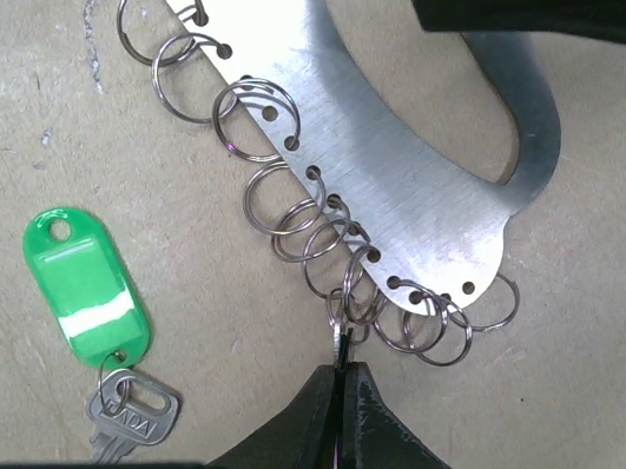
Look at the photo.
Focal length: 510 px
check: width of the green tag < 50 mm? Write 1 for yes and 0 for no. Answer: 1
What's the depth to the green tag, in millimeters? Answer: 141 mm
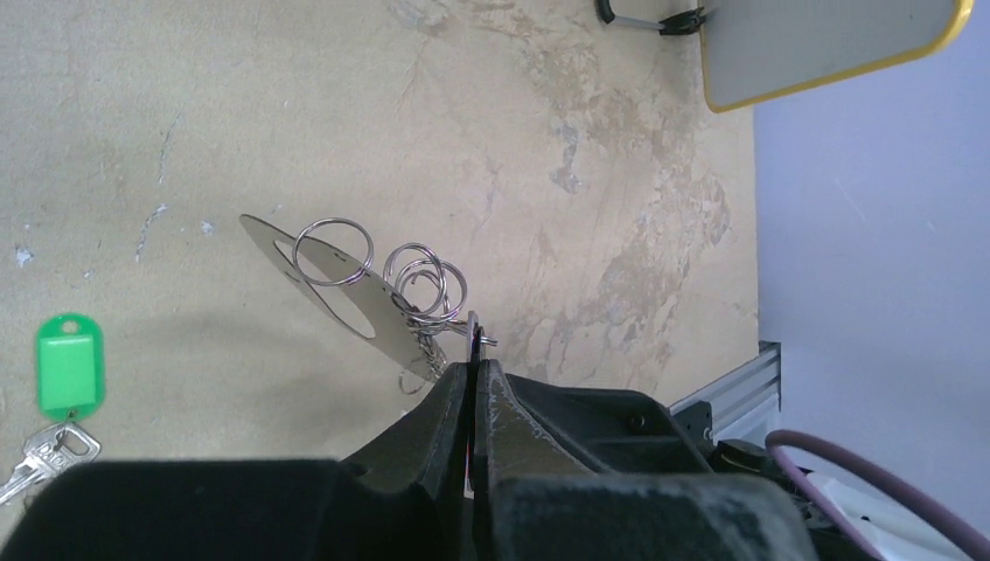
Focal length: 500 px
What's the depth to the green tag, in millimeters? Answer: 223 mm
